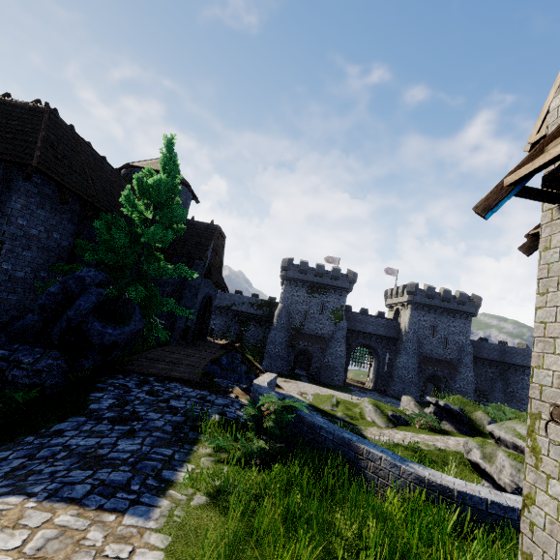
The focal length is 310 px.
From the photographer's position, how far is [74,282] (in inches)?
398

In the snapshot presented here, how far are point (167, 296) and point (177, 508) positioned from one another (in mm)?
18573

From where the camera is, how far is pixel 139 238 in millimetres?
13219

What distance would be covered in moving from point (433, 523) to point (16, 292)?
43.0 ft

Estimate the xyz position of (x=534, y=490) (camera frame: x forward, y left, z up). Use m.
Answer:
(3.42, -2.87, -2.38)

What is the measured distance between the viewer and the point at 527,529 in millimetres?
3413

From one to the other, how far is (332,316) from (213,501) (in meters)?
43.5

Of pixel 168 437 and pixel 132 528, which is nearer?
pixel 132 528

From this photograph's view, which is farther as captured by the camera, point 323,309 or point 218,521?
point 323,309

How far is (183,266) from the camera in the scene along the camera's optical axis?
43.0 feet

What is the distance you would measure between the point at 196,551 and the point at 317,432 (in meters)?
3.77

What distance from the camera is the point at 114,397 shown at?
328 inches

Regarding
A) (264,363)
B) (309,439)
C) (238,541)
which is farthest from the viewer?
(264,363)

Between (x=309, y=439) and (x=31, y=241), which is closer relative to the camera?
(x=309, y=439)

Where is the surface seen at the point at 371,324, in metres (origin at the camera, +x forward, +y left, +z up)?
(49.68, -14.96, -7.26)

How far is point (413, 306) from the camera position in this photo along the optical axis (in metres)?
47.4

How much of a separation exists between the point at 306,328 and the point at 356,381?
17.2 m

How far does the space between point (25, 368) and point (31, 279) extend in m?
3.80

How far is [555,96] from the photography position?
13.7 ft

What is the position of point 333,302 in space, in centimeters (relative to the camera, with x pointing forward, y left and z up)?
(4731, -825, -347)

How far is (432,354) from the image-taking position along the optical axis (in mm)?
46364

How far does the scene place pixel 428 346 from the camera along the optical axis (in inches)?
1832

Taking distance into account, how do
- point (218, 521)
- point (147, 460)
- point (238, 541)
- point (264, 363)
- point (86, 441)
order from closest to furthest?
point (238, 541) < point (218, 521) < point (147, 460) < point (86, 441) < point (264, 363)
